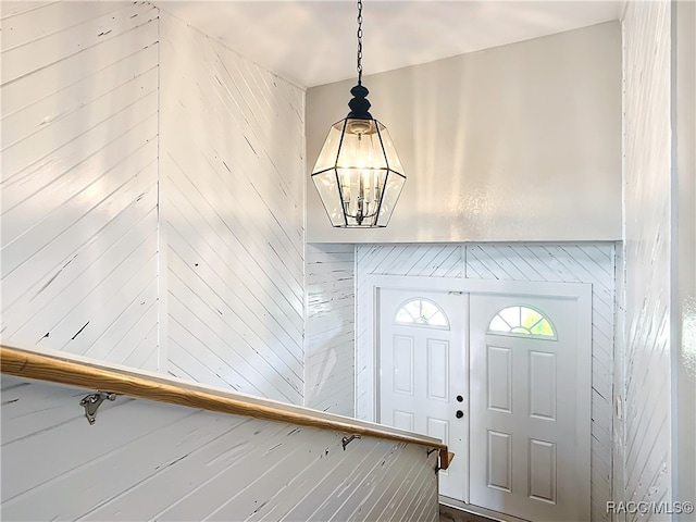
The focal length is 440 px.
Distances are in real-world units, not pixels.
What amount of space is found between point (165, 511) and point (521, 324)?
9.63 ft

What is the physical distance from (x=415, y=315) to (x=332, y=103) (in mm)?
1768

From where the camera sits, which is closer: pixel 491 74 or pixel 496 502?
pixel 491 74

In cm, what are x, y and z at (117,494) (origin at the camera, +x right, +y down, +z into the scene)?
(-34, 34, 64)

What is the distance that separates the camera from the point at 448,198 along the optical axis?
8.48 ft

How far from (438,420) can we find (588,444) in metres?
1.06

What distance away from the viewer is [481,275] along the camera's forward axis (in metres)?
3.27

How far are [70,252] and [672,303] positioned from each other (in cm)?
197

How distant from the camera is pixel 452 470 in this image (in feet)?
11.4

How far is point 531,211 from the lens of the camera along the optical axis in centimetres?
237

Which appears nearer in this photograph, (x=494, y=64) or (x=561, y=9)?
(x=561, y=9)

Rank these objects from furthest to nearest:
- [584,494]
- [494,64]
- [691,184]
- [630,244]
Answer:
[584,494]
[494,64]
[630,244]
[691,184]

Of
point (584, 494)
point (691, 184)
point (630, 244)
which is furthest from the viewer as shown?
point (584, 494)

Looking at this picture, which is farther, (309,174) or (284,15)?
(309,174)

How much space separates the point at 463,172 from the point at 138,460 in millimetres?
2273

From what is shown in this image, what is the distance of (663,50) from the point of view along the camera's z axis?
3.82 ft

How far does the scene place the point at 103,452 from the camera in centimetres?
61

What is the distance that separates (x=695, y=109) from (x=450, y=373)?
9.29ft

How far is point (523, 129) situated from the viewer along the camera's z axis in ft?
7.82

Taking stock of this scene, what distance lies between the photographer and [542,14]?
2125mm

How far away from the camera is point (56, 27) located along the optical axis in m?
1.62

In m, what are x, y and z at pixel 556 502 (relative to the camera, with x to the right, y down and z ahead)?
(1.48, 1.72, 3.10)

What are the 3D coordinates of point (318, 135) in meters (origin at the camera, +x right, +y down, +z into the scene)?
(-0.21, -0.87, 3.01)
